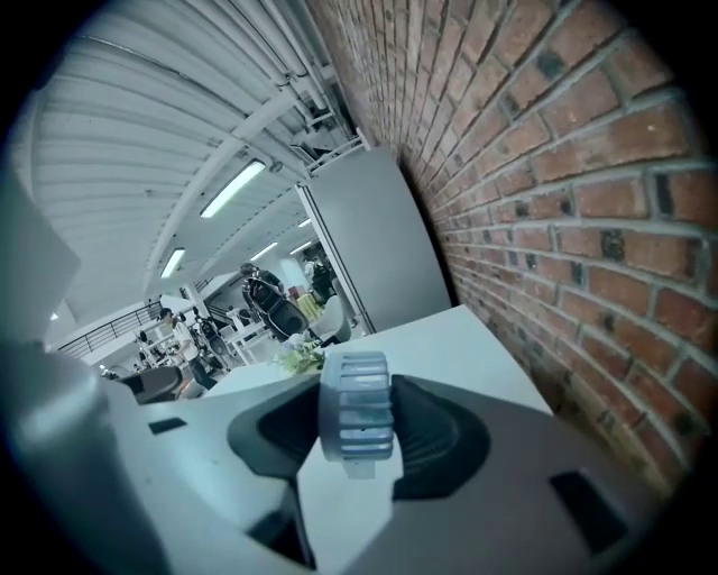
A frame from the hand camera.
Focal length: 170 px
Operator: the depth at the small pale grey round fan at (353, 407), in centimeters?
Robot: ~8.0 cm
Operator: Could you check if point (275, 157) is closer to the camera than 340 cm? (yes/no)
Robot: yes
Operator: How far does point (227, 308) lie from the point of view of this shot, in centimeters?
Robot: ~415.3 cm
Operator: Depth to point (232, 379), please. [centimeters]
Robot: ~68.8 cm
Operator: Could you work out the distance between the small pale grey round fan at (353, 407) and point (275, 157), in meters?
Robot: ~3.069 m
